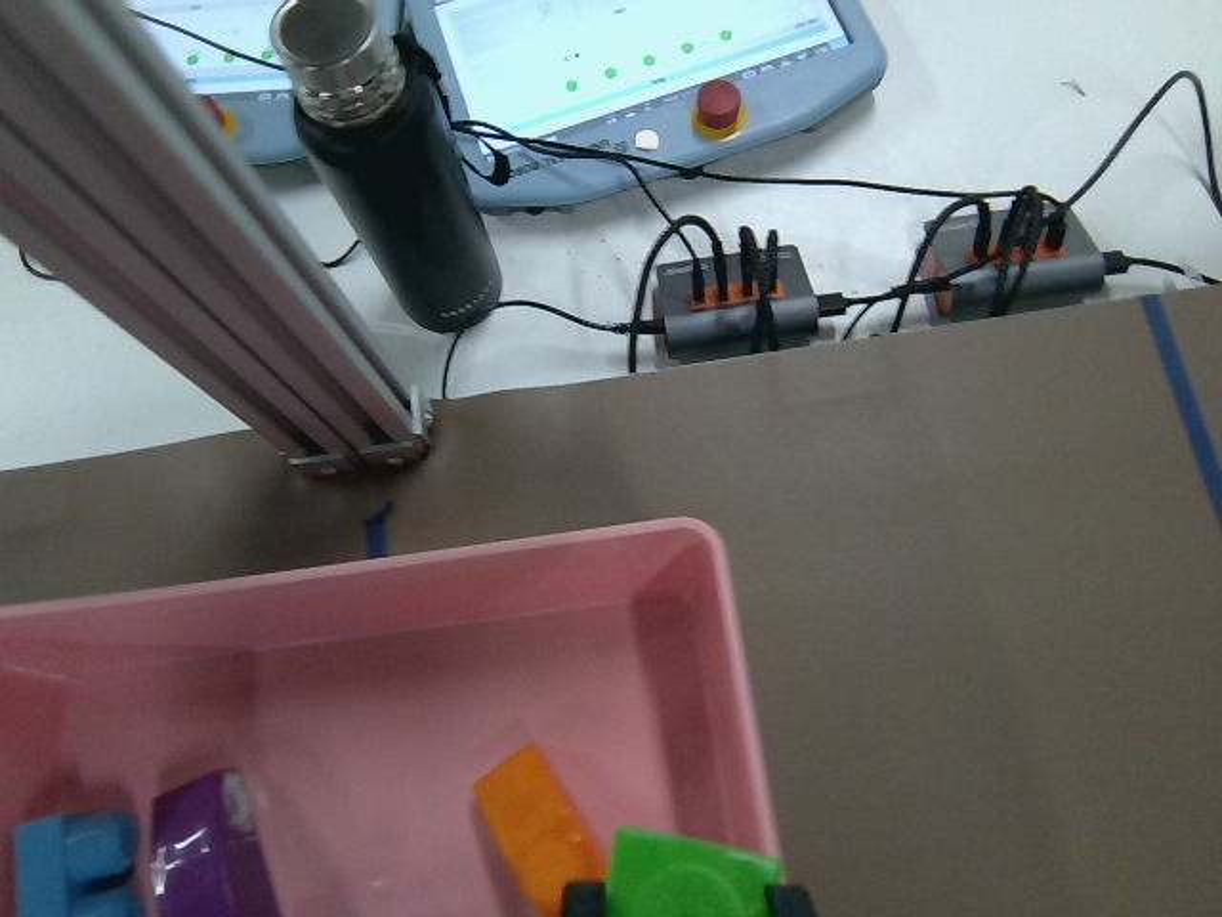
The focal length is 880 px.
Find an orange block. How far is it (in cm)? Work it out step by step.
Location: (545, 841)
Opposite edges: (502, 855), (575, 810)
Apparent span = √((575 − 502)² + (855 − 810)²) = 86 px
Actual span ≈ 3.3 cm
Distance = focal length × actual span / apparent span = 880 × 3.3 / 86 = 33.8 cm
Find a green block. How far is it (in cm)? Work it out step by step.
Location: (663, 874)
Opposite edges: (610, 872), (781, 872)
Apparent span = 781 − 610 = 171 px
Actual span ≈ 3.2 cm
Distance = focal length × actual span / apparent span = 880 × 3.2 / 171 = 16.5 cm
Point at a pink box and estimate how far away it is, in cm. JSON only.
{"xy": [367, 686], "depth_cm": 41.3}
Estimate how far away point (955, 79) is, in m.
0.630
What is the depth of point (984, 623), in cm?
40.4
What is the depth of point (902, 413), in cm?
44.0
